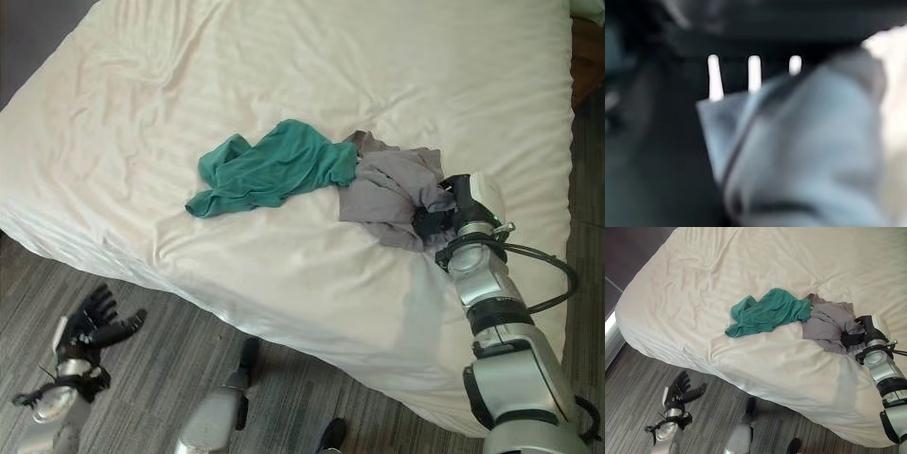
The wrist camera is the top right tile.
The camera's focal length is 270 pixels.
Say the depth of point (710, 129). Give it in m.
0.090
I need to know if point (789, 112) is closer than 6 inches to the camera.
yes
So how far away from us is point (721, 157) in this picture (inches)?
3.5
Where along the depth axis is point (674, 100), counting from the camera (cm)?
6.3
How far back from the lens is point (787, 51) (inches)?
3.0
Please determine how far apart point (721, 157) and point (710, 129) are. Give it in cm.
1.0
